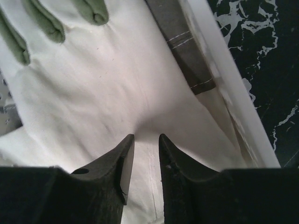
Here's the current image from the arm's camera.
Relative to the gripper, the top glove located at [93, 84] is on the left.
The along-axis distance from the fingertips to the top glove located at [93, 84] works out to 1 in.
